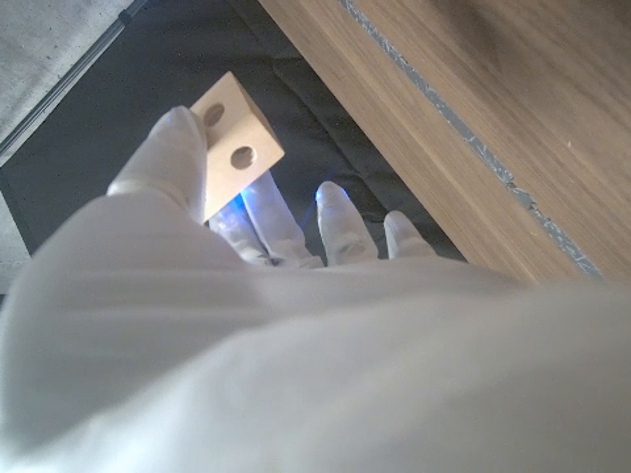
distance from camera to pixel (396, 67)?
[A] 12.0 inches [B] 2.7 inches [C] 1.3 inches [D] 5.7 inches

[A] 12.0 inches

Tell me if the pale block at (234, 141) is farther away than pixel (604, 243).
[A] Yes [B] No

[B] No

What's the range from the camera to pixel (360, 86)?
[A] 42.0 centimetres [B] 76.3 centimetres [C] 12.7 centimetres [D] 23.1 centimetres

[A] 42.0 centimetres

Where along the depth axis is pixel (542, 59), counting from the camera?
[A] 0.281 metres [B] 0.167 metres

[B] 0.167 metres

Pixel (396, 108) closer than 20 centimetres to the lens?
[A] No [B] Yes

[A] No

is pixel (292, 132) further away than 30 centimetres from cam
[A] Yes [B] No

[A] Yes

